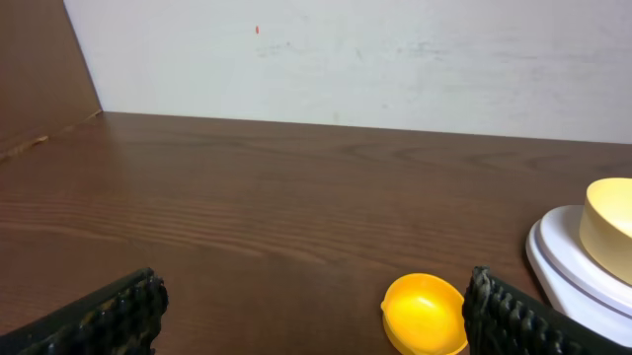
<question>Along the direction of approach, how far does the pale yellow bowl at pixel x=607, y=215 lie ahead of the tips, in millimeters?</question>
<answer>140 mm</answer>
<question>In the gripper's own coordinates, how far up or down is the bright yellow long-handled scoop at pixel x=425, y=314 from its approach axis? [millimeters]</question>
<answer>down: 149 mm</answer>
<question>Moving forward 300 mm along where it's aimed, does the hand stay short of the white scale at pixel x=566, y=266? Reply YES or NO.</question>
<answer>NO</answer>
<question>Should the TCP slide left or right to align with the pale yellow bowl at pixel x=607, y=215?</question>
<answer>right</answer>
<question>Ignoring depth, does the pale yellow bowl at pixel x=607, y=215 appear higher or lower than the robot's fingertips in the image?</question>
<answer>higher</answer>
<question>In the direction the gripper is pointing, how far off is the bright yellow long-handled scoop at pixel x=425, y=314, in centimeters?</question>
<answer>12.0 cm</answer>
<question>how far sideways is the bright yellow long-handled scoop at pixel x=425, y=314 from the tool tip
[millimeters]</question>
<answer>right: 90 mm</answer>
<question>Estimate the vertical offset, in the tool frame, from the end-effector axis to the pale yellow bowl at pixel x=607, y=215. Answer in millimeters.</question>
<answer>down: 64 mm</answer>
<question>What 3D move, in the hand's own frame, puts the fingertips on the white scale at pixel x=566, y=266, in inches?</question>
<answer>right: 8.3 in, down: 4.5 in, forward: 5.5 in</answer>
